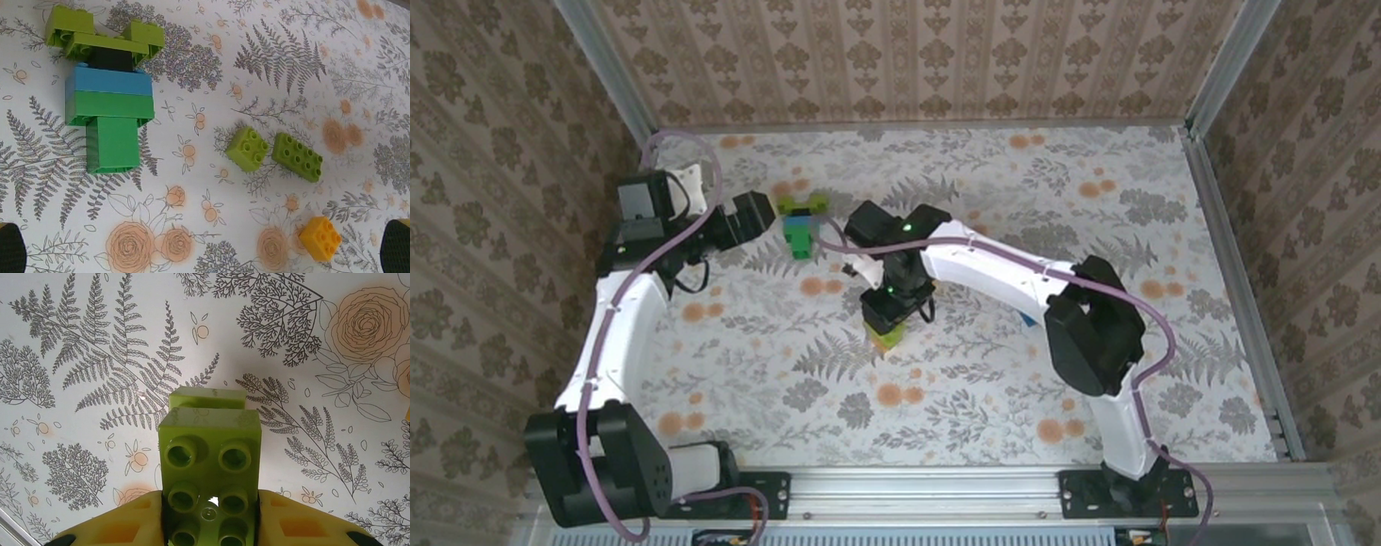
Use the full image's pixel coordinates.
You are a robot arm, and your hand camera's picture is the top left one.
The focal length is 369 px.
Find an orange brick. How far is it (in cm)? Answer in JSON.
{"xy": [319, 237], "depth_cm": 36.4}
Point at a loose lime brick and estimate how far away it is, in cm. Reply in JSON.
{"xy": [248, 148], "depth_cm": 35.5}
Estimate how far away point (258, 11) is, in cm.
45.9
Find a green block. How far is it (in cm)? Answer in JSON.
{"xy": [107, 96], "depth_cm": 28.1}
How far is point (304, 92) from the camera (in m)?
0.455
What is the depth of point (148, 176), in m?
0.314
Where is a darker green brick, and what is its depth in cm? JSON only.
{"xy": [297, 156], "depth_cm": 39.5}
